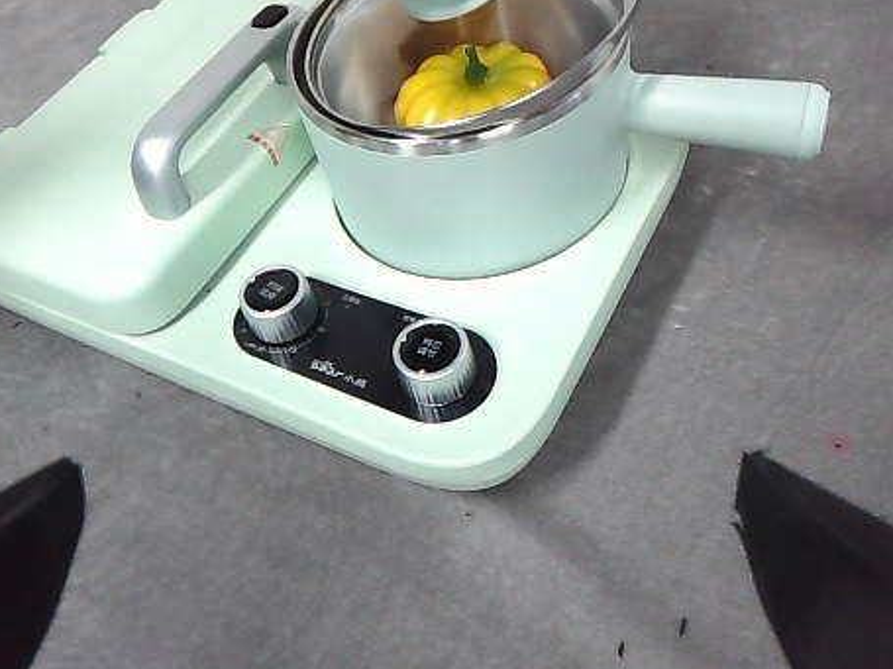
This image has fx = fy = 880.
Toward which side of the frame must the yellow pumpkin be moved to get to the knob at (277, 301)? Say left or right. Left
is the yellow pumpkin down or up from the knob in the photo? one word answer Up
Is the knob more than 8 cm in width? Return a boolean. False
